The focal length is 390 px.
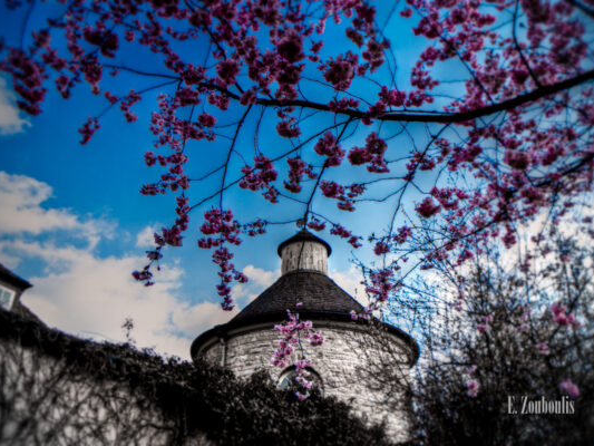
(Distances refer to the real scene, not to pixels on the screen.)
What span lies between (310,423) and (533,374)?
4.80 metres

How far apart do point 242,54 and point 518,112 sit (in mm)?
3723

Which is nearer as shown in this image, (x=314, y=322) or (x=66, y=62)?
(x=66, y=62)

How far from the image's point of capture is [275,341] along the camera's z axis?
11207 millimetres

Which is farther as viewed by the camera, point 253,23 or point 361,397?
point 361,397

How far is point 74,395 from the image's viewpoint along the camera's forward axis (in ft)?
18.0

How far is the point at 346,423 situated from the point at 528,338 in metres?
4.68

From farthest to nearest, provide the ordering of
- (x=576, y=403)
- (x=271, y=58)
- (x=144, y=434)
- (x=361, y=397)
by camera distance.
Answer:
(x=361, y=397), (x=144, y=434), (x=271, y=58), (x=576, y=403)

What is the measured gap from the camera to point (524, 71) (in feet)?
15.3

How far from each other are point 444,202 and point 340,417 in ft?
16.6

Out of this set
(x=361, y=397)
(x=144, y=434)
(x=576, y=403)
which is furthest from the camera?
(x=361, y=397)

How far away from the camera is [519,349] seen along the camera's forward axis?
5179 mm

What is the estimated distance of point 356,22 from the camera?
4.83 metres

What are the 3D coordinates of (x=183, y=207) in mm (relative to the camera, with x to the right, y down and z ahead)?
(-1970, -261, 6677)

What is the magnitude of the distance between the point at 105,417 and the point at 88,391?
491mm

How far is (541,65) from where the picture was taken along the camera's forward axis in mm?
4674

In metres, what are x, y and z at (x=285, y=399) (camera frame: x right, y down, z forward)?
(-0.25, 3.98, 8.70)

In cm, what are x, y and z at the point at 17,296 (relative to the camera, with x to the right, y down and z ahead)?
(-470, 123, 645)

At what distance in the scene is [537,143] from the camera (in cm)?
510

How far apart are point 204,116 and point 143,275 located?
277cm

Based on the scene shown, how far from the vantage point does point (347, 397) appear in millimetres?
10206

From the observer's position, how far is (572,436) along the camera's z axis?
408 centimetres
